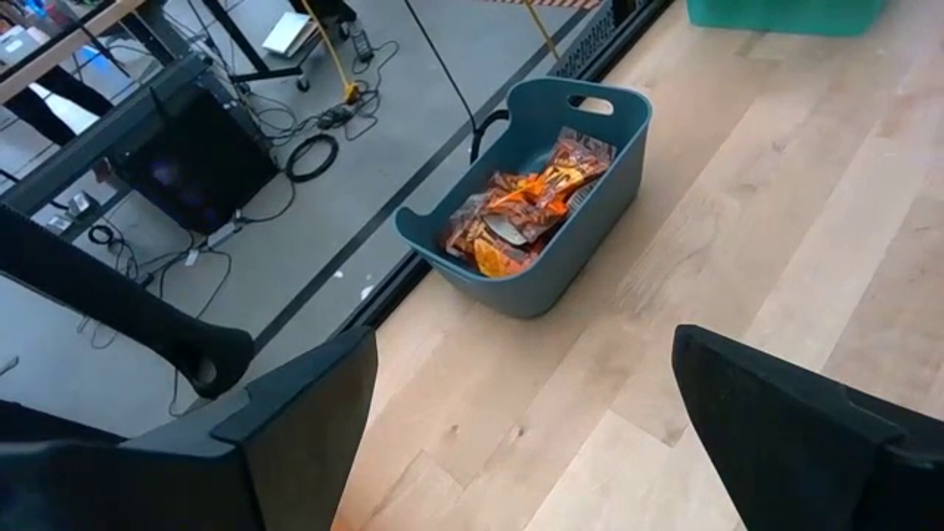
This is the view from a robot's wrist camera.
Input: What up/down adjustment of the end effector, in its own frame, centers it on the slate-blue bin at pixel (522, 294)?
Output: Down by 7.9 cm.
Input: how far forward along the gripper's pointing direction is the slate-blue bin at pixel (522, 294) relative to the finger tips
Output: 22.2 cm.
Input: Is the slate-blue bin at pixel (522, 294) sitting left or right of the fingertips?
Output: Right.
